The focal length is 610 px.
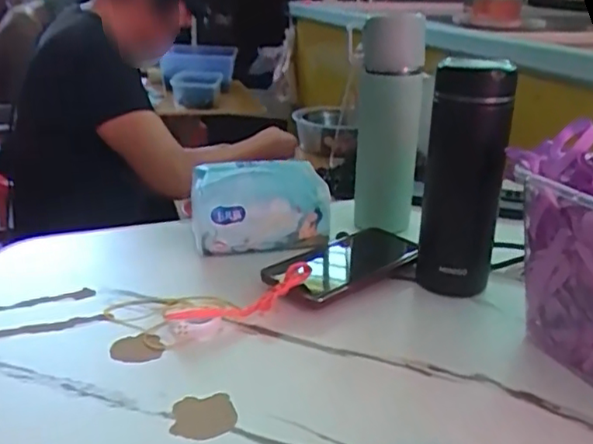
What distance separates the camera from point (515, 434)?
0.40 m

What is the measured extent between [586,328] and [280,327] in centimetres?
24.0

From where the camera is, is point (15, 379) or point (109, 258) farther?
point (109, 258)

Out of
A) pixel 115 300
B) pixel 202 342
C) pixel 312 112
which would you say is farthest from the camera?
pixel 312 112

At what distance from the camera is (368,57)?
0.66 metres

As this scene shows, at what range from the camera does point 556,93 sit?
3.756 ft

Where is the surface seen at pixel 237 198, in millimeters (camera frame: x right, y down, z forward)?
(-62, -25, 631)

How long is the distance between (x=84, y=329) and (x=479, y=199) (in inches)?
14.50

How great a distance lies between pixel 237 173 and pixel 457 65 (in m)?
0.25

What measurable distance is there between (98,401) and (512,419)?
0.945 feet

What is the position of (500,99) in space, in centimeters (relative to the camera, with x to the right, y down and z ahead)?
(17.5, -10.5, 52.1)

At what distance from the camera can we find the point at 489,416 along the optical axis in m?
0.42

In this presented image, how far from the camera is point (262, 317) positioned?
1.726ft

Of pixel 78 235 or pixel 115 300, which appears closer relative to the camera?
pixel 115 300

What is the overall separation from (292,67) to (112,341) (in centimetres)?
200.0

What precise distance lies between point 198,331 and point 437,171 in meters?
0.26

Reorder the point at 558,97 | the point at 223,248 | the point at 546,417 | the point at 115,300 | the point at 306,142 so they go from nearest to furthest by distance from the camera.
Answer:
the point at 546,417, the point at 115,300, the point at 223,248, the point at 558,97, the point at 306,142

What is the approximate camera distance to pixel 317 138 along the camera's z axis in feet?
5.04

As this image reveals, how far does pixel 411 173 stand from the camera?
72.2 centimetres

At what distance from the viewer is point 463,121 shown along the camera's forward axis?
54.0cm

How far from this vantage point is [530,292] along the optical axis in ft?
1.61

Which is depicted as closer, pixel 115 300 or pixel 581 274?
pixel 581 274

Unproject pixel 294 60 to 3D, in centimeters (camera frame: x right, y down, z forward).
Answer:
(-0.8, -63.1, 237.9)
